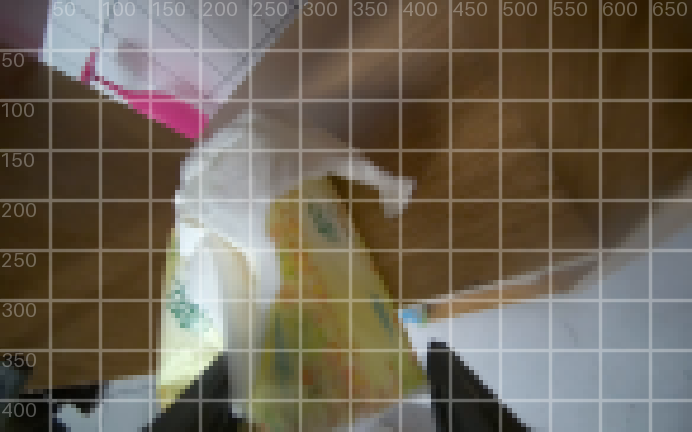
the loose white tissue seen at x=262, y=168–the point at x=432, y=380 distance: 9.9 centimetres
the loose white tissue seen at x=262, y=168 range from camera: 8.6 centimetres
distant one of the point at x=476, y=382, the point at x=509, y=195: the point at x=509, y=195
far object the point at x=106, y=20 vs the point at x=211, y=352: the point at x=106, y=20
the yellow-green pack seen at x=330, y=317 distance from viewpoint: 7.5 centimetres
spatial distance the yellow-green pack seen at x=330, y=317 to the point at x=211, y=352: 4.4 centimetres
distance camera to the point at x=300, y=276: 7.7 centimetres
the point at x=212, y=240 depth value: 8.0 centimetres
